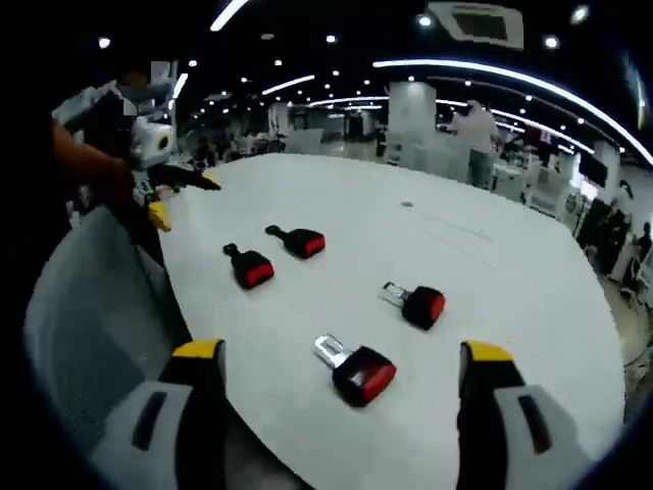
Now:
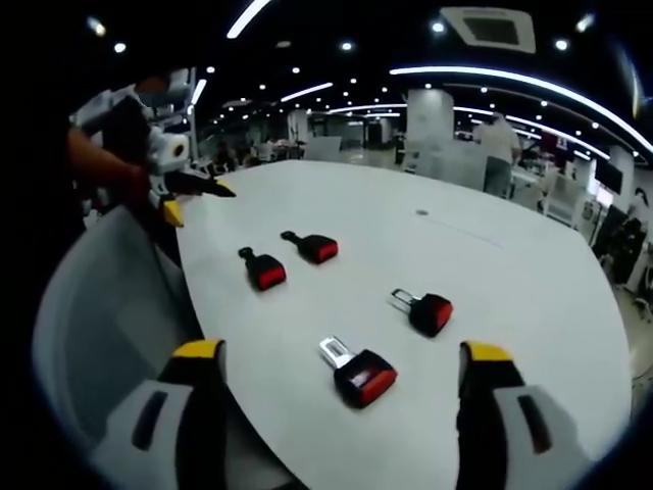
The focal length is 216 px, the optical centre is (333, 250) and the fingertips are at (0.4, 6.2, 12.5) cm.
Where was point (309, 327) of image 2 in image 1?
[302, 325]
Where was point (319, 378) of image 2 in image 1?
[318, 377]
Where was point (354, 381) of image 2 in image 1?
[354, 380]
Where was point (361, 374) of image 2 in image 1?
[361, 372]
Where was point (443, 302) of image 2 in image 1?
[435, 295]
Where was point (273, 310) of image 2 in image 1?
[264, 309]
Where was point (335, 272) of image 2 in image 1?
[323, 267]
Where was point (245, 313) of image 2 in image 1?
[234, 313]
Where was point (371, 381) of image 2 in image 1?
[372, 379]
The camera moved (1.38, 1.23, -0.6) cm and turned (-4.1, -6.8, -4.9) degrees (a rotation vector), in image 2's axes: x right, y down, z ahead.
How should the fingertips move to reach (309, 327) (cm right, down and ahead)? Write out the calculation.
Same point in image 1: (302, 325)
Lens distortion: too large to triangulate
Depth ≈ 25.4 cm
Right of the camera ≈ -2.9 cm
Down from the camera ≈ 9.6 cm
From the fingertips = (right, down, depth) − fingertips = (-2.9, 9.6, 25.4) − (0.4, 6.2, 12.5) = (-3.3, 3.4, 12.9) cm
Would the fingertips close on that exact spot? no
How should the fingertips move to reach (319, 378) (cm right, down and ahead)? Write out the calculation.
Same point in image 1: (318, 377)
Lens distortion: too large to triangulate
Depth ≈ 19.2 cm
Right of the camera ≈ -1.4 cm
Down from the camera ≈ 13.1 cm
From the fingertips = (right, down, depth) − fingertips = (-1.4, 13.1, 19.2) − (0.4, 6.2, 12.5) = (-1.8, 6.9, 6.7) cm
Would the fingertips close on that exact spot? no
